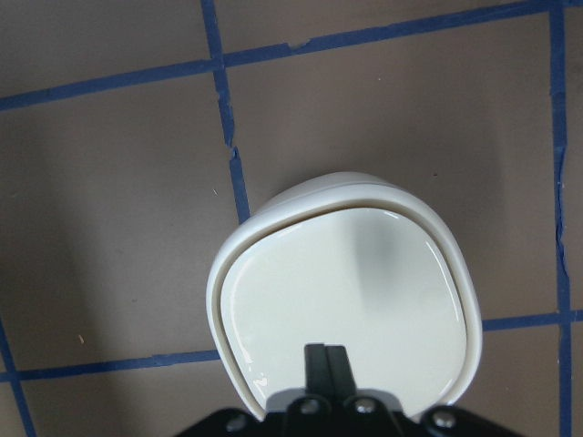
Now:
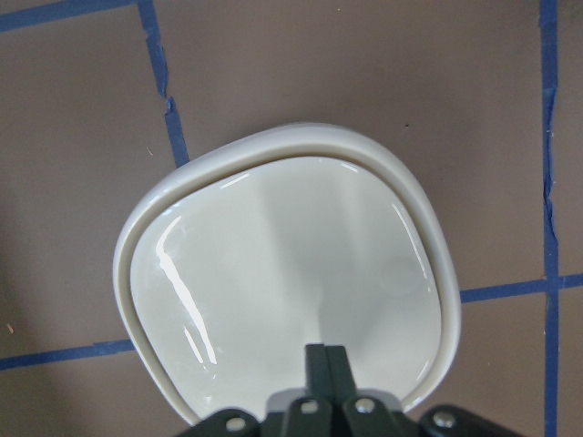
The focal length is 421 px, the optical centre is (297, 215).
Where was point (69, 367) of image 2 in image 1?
[130, 376]
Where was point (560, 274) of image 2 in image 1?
[572, 308]
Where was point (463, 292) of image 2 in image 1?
[485, 321]
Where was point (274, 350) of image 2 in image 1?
hidden
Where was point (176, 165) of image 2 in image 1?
[236, 202]
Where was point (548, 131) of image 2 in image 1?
[559, 183]
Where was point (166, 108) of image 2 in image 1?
[230, 156]
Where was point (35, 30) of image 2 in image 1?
[127, 90]
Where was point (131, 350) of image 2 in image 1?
[185, 362]
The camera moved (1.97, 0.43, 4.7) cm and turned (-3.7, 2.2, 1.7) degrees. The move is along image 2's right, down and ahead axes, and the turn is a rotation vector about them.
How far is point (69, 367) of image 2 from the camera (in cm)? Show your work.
Match in image 1: (130, 376)
Lens distortion: small
Corrected for the turn = (130, 376) rotated by (3.7, -2.2, -1.7) degrees = (120, 353)
Parallax in x = 120 - 69 = 51 px
Pixels from centre = 120 - 297 = -177 px
Depth = (focal length * move right - pixels from centre * move ahead) / parallax = (421 * 1.97 - (-177) * 4.7) / 51 = (829.37 - (-831.9)) / 51 = 1661.27 / 51 = 32.6 cm
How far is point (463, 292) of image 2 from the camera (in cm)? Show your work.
Match in image 1: (485, 321)
Lens distortion: small
Corrected for the turn = (485, 321) rotated by (3.7, -2.2, -1.7) degrees = (466, 286)
Parallax in y = 286 - 292 = -6 px, too small to triangulate
Depth: about 30.7 cm
